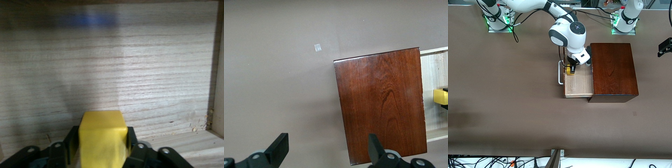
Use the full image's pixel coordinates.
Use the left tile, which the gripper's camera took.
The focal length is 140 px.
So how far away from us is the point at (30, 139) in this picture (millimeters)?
172

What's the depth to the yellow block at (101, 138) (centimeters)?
13.3

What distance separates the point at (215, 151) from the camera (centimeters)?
16.5

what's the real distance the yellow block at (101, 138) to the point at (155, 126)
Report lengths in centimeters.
9.2

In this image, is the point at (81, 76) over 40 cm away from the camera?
No

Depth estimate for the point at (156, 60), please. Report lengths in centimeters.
17.4

